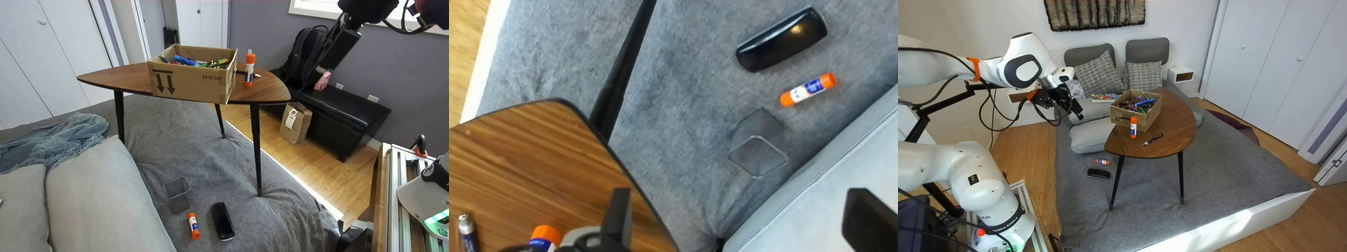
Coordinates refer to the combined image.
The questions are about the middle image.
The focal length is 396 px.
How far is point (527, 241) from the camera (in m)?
0.411
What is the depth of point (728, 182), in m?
0.892
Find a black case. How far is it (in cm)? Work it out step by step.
Pixel: (781, 39)
Edges: (773, 27), (790, 57)
Size in pixels = sqrt((790 - 773)^2 + (57 - 27)^2) = 34 px
Actual size: about 6.0 cm
Distance from the camera = focal length * actual size / size in pixels = 396 * 6.0 / 34 = 69.9 cm
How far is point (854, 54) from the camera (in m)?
0.693
